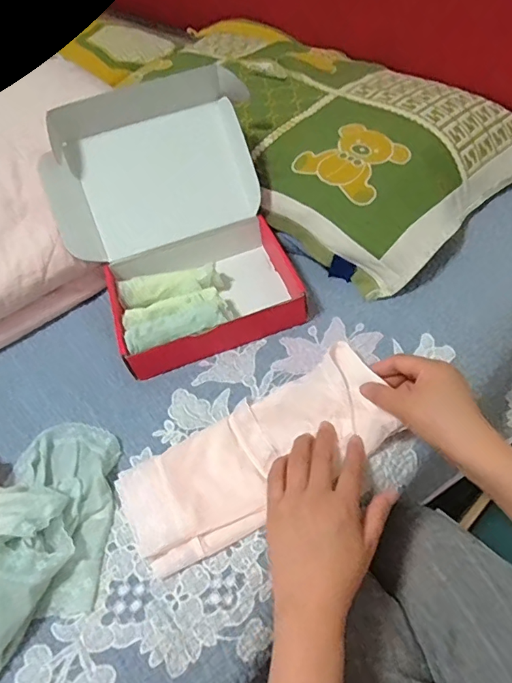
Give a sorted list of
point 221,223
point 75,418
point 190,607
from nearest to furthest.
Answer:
1. point 190,607
2. point 75,418
3. point 221,223

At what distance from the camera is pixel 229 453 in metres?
0.441

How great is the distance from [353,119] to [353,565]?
0.498 metres

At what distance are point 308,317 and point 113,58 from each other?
61.1cm

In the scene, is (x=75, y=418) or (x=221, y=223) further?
(x=221, y=223)

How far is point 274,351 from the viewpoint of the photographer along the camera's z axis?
1.707ft

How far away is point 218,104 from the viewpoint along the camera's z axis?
0.555m

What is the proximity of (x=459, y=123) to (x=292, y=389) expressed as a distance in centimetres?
40.6

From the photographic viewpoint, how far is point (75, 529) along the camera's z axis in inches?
16.00

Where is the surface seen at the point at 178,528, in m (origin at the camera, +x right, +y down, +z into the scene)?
(-0.065, 0.156, 0.400)

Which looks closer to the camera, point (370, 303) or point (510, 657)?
point (510, 657)

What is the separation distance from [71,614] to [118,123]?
0.498 metres

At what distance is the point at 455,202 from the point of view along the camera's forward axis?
58.3 cm

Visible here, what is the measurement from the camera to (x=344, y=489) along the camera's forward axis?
394 mm

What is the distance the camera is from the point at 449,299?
530 mm

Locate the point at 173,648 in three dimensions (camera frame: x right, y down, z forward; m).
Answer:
(-0.063, 0.233, 0.364)

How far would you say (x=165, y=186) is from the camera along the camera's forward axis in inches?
22.90

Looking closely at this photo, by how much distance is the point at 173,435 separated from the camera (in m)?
0.468

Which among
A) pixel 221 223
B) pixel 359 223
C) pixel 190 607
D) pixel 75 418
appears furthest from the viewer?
pixel 221 223

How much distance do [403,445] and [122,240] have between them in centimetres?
39.1

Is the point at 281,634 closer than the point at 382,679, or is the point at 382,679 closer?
the point at 281,634

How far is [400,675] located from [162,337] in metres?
0.364

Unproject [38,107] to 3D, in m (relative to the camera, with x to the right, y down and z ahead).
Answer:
(-0.287, -0.308, 0.631)
